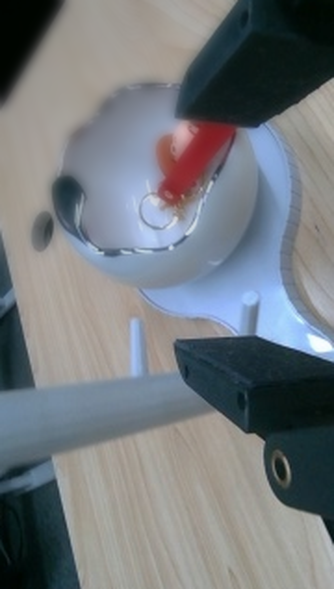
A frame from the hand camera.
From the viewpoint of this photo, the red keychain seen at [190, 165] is 24 cm away.
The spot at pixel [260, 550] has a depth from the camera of 27 cm.
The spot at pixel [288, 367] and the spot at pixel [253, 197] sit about 18 cm from each other.
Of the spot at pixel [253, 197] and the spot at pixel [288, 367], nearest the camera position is the spot at pixel [288, 367].
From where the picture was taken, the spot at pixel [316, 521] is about 25 cm away.
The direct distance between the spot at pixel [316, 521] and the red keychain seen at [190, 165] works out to 23 cm.
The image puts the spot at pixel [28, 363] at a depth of 172 cm.
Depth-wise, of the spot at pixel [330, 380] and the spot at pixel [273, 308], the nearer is the spot at pixel [330, 380].
